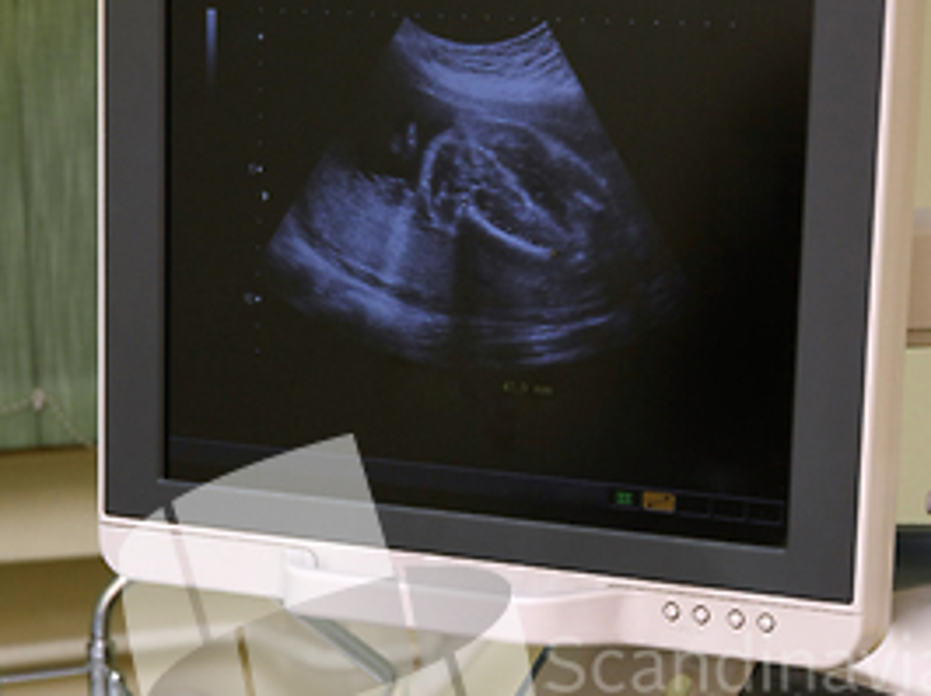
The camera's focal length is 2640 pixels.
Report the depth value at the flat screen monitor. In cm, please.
127
